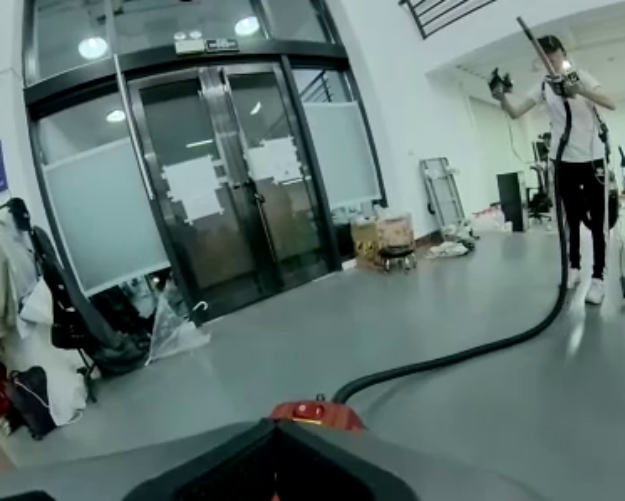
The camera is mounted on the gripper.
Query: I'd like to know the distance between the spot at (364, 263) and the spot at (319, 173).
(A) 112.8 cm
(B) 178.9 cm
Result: A
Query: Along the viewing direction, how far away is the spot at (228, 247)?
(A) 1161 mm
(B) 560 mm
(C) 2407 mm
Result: C
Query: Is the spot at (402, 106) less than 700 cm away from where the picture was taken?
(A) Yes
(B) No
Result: A
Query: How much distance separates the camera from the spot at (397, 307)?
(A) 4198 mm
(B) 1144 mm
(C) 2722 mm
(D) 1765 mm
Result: D
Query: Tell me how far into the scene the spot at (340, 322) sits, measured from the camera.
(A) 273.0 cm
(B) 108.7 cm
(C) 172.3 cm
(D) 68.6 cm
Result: C
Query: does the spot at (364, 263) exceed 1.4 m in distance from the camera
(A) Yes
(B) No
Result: A
